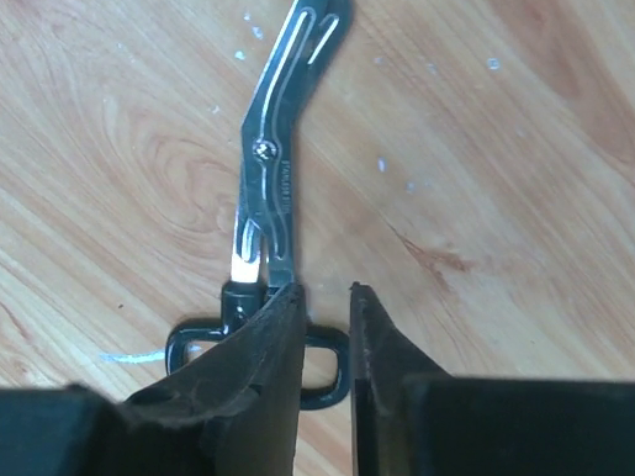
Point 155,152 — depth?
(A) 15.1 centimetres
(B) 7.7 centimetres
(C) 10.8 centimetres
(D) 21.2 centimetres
(A)
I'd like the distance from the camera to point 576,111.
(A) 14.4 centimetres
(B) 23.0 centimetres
(A)
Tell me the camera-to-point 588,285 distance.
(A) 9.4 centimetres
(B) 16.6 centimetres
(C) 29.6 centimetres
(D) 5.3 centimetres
(B)
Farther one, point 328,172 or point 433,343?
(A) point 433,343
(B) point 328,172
(A)
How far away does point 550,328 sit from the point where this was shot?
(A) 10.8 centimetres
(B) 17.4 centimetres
(B)
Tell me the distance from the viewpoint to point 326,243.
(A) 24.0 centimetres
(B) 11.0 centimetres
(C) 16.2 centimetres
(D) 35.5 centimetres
(C)
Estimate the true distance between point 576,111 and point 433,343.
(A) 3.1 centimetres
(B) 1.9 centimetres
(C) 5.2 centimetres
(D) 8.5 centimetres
(D)
